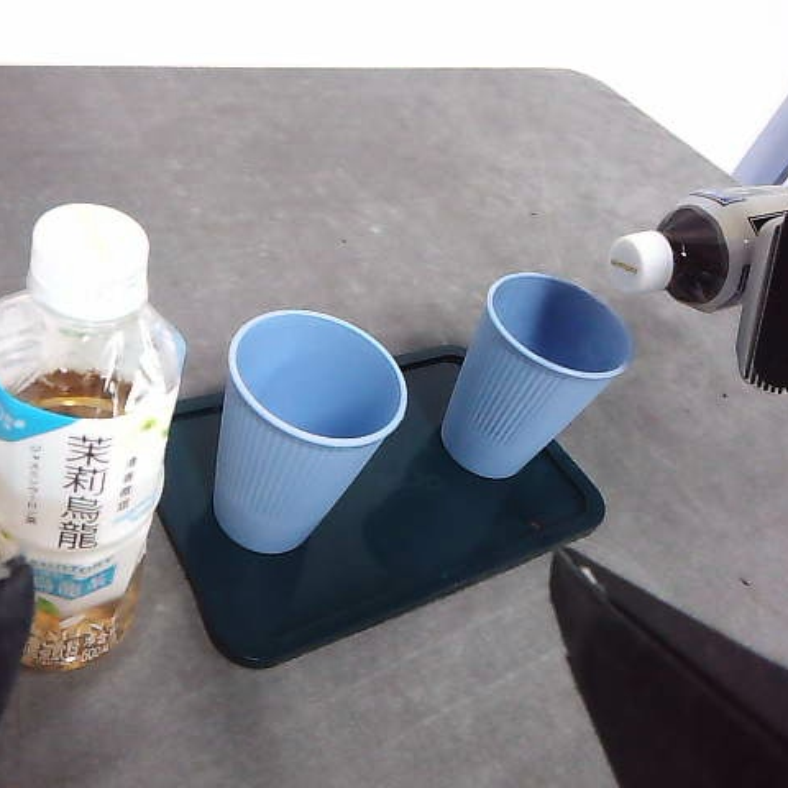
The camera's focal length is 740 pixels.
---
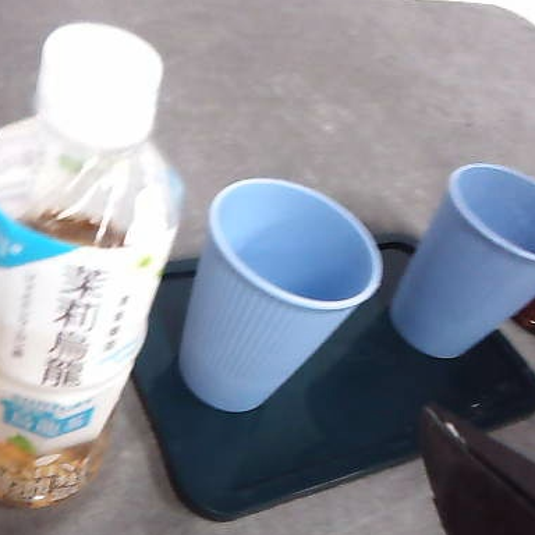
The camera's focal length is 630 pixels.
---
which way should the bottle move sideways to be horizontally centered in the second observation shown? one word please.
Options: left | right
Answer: right
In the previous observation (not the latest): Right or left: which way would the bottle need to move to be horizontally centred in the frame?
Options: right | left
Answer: right
